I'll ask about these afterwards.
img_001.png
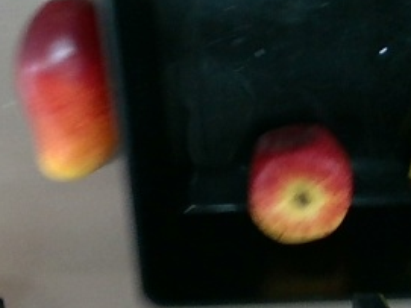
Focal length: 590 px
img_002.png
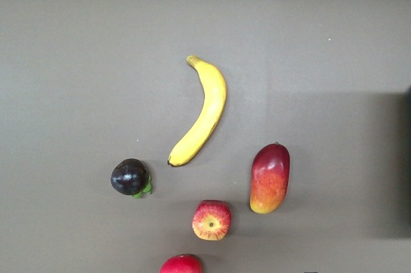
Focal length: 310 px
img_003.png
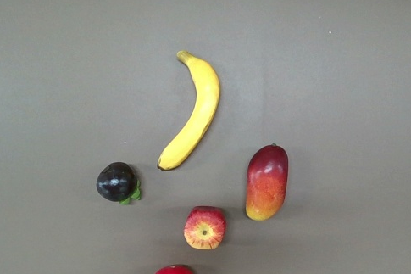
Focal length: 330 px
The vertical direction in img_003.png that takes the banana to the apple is down.
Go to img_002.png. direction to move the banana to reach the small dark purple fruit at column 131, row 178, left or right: left
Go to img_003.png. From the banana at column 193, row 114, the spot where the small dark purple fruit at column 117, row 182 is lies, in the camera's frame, 11.5 centimeters to the left, 10.4 centimeters down and 1.2 centimeters back.
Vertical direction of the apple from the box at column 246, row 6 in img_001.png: down
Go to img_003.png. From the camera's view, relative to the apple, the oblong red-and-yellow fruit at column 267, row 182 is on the right.
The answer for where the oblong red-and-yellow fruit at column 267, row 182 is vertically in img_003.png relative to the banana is down.
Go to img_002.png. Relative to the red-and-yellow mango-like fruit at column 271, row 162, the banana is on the left in the image.
